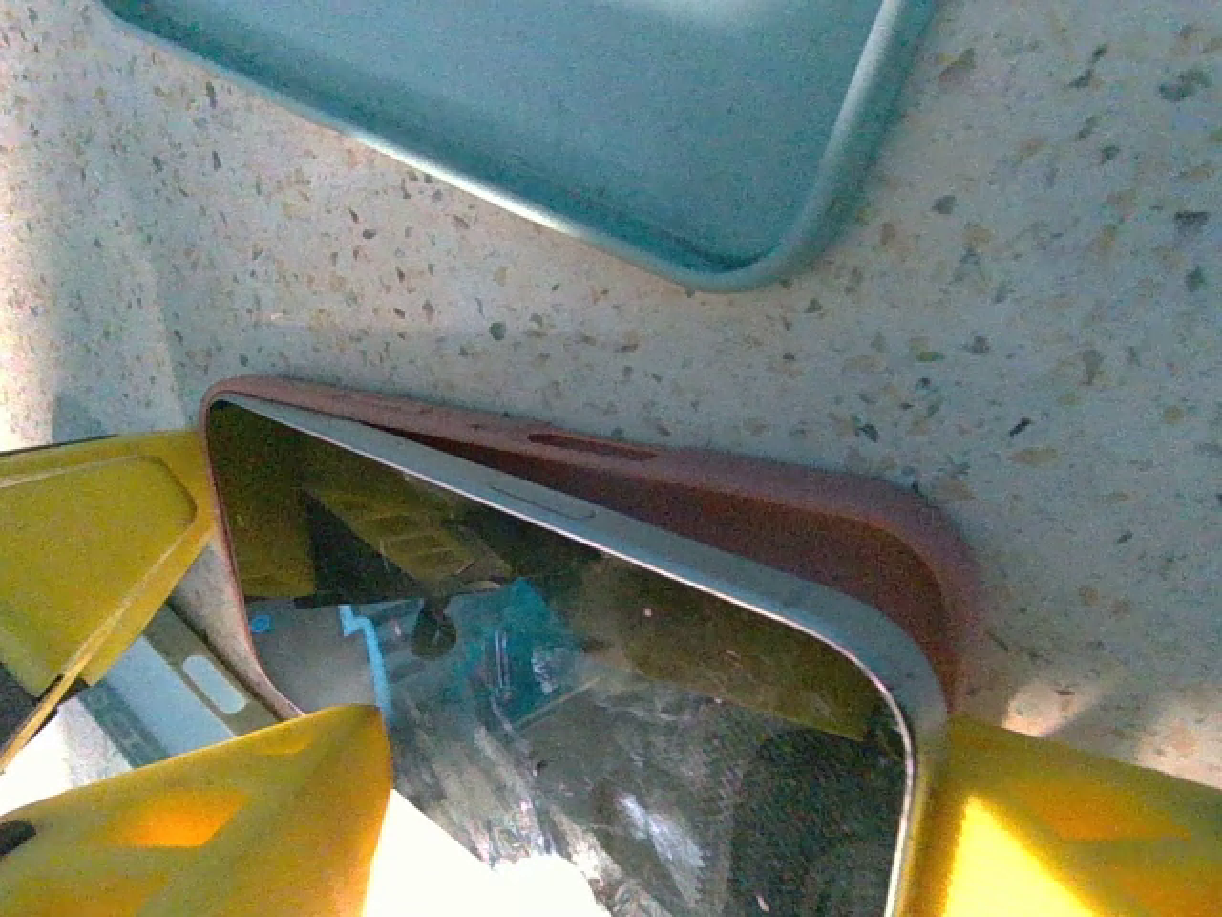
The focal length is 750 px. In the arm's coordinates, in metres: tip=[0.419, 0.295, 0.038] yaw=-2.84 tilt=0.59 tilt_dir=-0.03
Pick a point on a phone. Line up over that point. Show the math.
Phone: pixel (631, 702)
Going straight down, the gripper lands at: (640, 728)
Error right in the picture ≈ -0.001 m
Error up in the picture ≈ 0.003 m
Picture right, in the arm's axes = (cos(yaw), sin(yaw)) = (cos(-2.84), sin(-2.84)) = (-0.955, -0.297)
Picture up, in the arm's axes = (-sin(yaw), cos(yaw)) = (0.297, -0.955)
Move = error right × picture right + error up × picture up = -0.001 × (-0.955, -0.297) + 0.003 × (0.297, -0.955) = (0.002, -0.003) m
Goal = tip + move = (0.419, 0.295) + (0.002, -0.003) = (0.421, 0.292) m
Distance to move = √(0.002² + (-0.003)²) = 0.004 m
Already lined up (within 0.02 m)? 0.004 < 0.02, so yes
